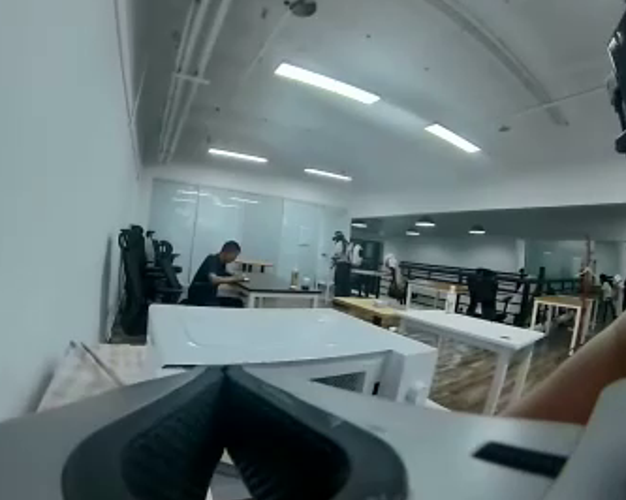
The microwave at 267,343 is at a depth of 41 centimetres.
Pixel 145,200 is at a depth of 426 centimetres.
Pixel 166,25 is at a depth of 202 centimetres.
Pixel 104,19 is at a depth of 72 centimetres.
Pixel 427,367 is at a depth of 48 centimetres.
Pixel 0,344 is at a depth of 34 centimetres.
